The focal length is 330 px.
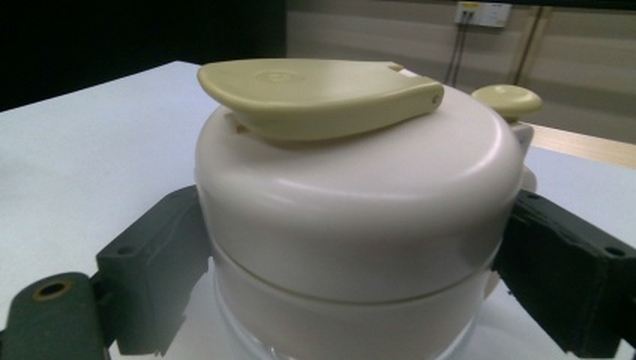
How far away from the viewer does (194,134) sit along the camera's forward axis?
317 mm

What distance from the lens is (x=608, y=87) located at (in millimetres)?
1109

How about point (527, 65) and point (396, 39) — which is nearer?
point (527, 65)

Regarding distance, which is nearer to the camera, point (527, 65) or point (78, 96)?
point (78, 96)

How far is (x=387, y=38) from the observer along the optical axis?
1343 millimetres

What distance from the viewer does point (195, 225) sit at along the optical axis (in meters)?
0.08

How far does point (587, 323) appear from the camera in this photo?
63 mm

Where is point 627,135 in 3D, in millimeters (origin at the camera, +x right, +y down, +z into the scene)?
(1108, -157, 1158)

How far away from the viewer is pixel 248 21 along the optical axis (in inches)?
41.83

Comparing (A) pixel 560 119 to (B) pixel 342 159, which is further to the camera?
(A) pixel 560 119

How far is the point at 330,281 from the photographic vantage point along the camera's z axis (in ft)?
0.17

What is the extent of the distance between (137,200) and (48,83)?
61.7cm

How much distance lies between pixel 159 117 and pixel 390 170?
0.36 meters

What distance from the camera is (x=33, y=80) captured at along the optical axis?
24.74 inches

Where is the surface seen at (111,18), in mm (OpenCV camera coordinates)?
(-455, -356, 715)

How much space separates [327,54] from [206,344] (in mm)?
1499

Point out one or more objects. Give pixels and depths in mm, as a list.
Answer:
- small knob [509,98]: 90 mm

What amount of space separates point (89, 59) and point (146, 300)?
0.84 metres
